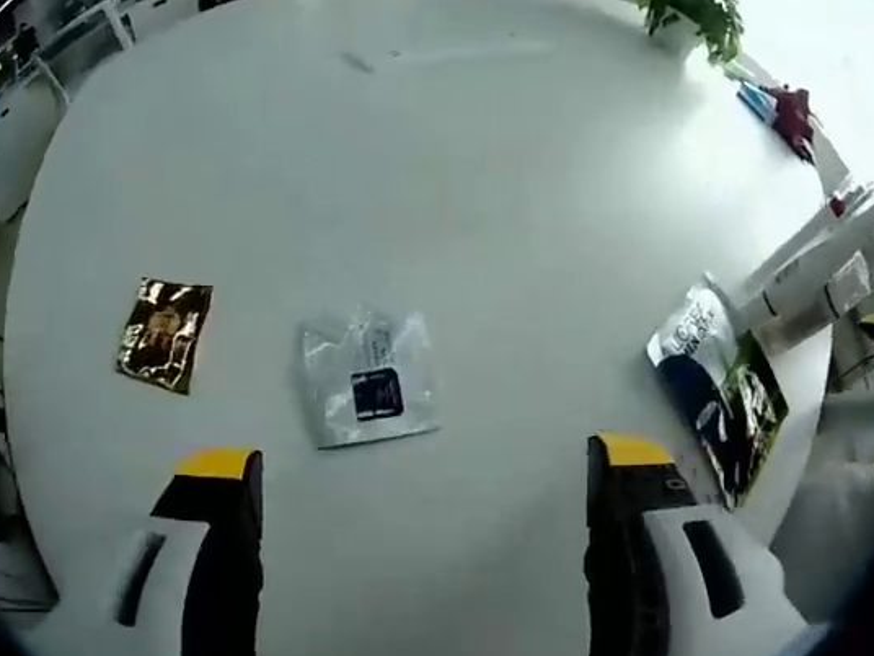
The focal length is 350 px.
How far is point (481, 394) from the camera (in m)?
0.159
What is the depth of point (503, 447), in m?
0.147
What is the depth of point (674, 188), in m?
0.250
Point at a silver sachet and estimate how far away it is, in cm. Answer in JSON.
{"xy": [366, 381], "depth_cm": 15.9}
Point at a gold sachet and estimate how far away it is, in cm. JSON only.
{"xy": [165, 333], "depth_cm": 16.0}
